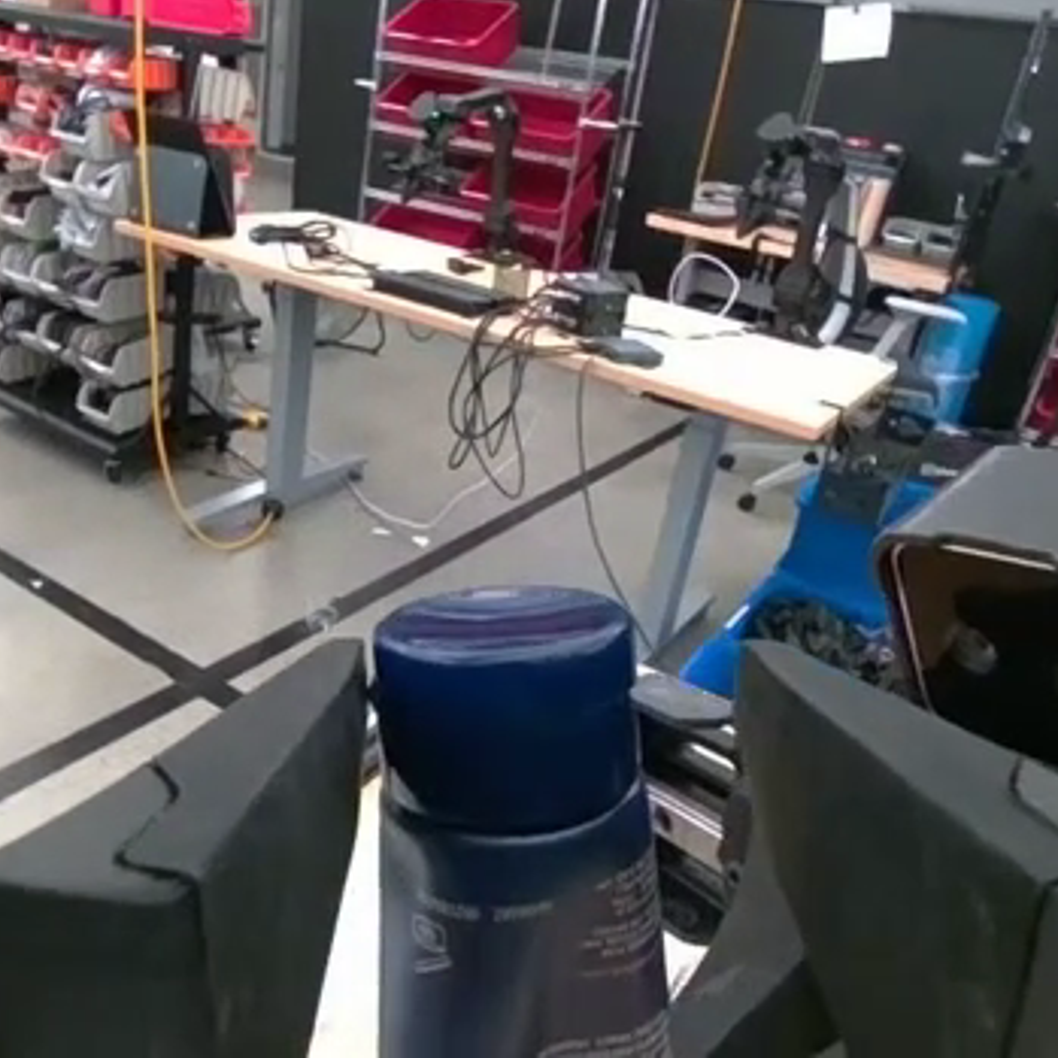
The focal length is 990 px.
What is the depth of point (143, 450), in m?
2.907
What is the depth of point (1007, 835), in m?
0.065
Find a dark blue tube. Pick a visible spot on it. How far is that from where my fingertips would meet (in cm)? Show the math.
Where the fingertips would meet: at (560, 692), depth ≈ 11.0 cm
Dark blue tube: at (516, 844), depth ≈ 10.3 cm
Ahead = object depth - fingertip depth = 10.3 - 11.0 = -0.7 cm
Right of the fingertips ≈ -0.5 cm
Down from the fingertips ≈ 1.5 cm
Total distance = √(ahead² + right² + down²) = √((-0.7)² + (-0.5)² + 1.5²) = 1.7 cm
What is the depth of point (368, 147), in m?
5.036
